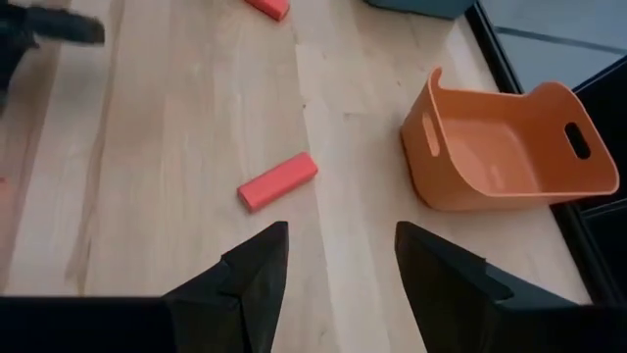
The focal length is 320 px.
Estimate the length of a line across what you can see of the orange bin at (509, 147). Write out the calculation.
True span ≈ 21.4 cm
Opposite edges: (401, 138), (602, 138)
Span in pixels = 602 - 401 = 201 px
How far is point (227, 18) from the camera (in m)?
0.373
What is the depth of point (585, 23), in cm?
248.4
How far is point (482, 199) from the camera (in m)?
0.279
